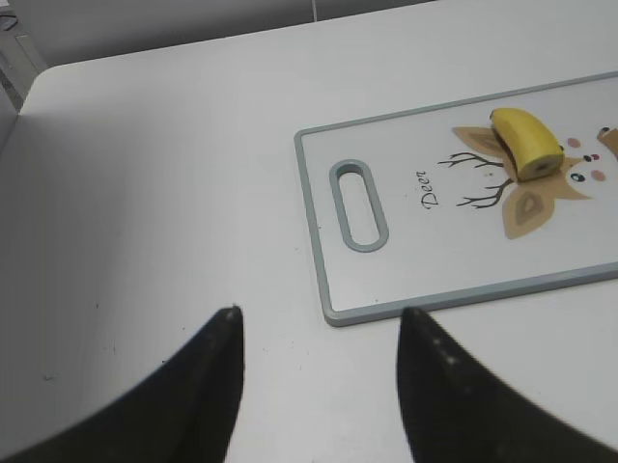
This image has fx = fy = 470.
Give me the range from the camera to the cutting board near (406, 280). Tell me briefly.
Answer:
Maybe 37.2 cm.
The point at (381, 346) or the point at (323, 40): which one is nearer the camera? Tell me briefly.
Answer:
The point at (381, 346), I think.
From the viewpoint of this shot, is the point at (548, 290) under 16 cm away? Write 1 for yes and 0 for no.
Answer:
0
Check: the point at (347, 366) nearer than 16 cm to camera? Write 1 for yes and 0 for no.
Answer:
0
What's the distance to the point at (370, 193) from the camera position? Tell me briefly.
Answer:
43.2 cm.
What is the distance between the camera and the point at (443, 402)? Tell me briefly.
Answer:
10.0 cm from the camera.
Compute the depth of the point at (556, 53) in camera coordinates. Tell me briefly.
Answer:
About 54.2 cm from the camera.
